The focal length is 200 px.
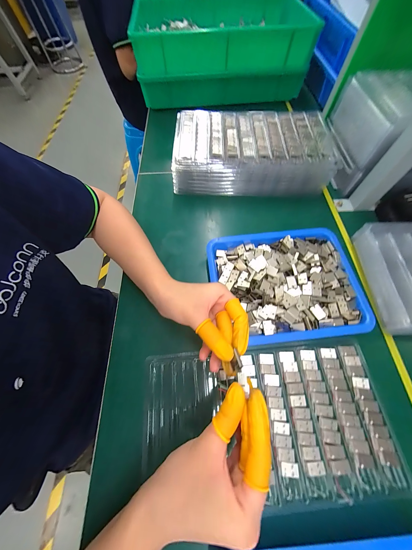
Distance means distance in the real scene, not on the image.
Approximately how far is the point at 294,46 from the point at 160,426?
31.96 inches

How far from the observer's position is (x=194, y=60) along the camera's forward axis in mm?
478

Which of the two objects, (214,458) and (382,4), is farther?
(382,4)

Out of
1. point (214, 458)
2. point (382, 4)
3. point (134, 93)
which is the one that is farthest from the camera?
point (134, 93)

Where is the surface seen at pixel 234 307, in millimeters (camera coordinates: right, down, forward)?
(32, 37, 221)

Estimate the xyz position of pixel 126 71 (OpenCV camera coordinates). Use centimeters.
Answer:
(-30.3, -77.5, 74.5)

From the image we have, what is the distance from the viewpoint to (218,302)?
0.744 ft

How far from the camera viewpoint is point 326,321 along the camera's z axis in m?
0.27

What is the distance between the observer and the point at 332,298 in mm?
279

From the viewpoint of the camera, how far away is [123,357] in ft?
0.88

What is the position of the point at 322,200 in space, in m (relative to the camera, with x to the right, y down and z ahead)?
(0.226, -0.145, 0.379)

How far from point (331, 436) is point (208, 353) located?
0.18 metres

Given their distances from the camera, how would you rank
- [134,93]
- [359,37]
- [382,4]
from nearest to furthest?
[382,4] < [359,37] < [134,93]

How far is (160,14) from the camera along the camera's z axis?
0.53 meters

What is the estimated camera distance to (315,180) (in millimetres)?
362

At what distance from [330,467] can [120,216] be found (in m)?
0.42

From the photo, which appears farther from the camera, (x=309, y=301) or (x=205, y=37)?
(x=205, y=37)

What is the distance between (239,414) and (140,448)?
13.8 centimetres

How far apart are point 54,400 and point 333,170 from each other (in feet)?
1.80

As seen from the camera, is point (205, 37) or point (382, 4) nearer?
point (382, 4)

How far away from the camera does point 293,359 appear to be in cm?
26.1

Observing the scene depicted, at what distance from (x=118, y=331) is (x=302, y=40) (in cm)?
74.4

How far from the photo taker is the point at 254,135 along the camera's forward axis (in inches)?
14.74
